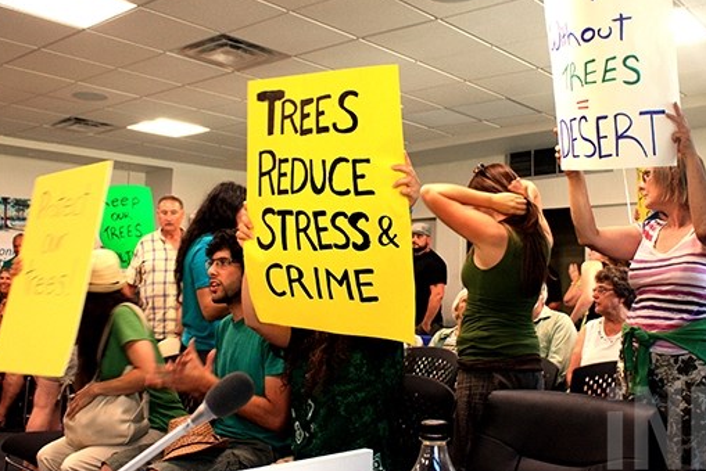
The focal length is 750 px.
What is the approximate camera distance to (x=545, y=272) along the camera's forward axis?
2175 millimetres

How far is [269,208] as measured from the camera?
5.07 ft

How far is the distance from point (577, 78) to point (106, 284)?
4.88ft

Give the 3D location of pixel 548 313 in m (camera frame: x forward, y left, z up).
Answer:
(3.83, -0.99, -0.40)

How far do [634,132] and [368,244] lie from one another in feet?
2.26

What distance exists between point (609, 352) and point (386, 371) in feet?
5.45

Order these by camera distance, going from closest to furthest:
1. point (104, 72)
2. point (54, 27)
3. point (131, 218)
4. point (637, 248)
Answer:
1. point (637, 248)
2. point (131, 218)
3. point (54, 27)
4. point (104, 72)

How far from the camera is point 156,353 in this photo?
235 cm

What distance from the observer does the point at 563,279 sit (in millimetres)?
8879

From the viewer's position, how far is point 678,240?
1.90 metres

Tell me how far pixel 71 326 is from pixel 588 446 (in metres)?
0.99

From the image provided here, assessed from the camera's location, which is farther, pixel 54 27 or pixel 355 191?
pixel 54 27

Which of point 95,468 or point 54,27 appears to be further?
point 54,27

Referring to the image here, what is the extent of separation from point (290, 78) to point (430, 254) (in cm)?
358

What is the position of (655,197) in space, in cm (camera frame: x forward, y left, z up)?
(196, -79, 10)

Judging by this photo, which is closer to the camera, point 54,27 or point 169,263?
point 169,263

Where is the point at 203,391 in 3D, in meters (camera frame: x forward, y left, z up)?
(1.96, 0.39, -0.40)

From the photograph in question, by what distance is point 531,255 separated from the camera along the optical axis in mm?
2151

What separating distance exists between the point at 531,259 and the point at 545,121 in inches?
209

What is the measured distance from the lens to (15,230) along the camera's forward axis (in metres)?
9.79

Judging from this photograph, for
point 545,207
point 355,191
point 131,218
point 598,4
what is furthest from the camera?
point 545,207

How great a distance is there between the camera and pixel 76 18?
4.79 metres

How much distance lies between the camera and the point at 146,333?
2.31m
